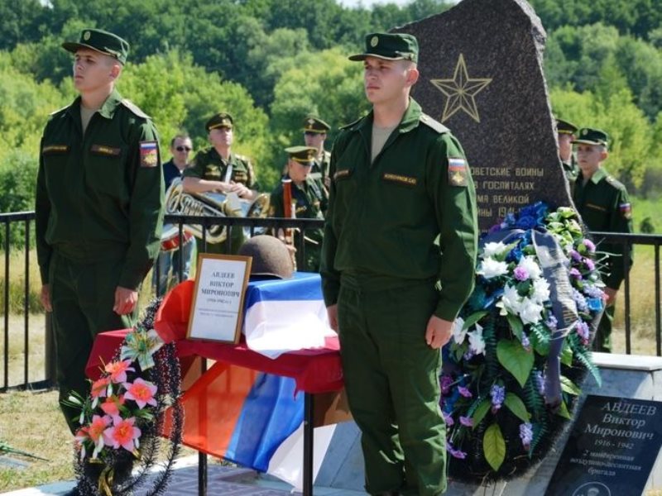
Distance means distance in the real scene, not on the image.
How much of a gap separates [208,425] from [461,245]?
1.63m

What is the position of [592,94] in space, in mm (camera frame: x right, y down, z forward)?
(16668, -9769, 78000)

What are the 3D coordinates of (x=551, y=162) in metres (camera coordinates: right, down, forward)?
(1.10, -0.43, 6.11)

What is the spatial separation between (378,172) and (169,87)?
56177 mm

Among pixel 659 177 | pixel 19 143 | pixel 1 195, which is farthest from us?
pixel 659 177

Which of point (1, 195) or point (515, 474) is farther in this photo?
point (1, 195)

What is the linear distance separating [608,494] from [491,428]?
0.63 meters

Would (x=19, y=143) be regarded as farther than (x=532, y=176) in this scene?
Yes

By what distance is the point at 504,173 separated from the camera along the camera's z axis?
6250mm

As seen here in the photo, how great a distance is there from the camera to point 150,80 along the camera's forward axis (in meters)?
58.7

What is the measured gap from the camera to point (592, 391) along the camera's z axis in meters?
5.87

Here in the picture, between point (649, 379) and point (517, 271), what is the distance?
912 millimetres

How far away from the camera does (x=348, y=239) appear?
4.84m

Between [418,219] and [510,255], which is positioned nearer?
[418,219]

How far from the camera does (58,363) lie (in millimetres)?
5980

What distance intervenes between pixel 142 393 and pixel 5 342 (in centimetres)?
410

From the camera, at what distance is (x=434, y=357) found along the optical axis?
482 centimetres

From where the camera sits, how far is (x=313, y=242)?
1052cm

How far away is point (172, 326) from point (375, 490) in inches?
43.2

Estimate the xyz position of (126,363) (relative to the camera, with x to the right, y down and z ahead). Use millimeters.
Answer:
(-863, 486, 5164)

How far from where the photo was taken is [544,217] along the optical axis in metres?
5.98

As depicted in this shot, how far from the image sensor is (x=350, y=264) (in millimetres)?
4820

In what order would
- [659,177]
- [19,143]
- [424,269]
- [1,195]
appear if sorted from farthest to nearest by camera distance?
[659,177] → [19,143] → [1,195] → [424,269]
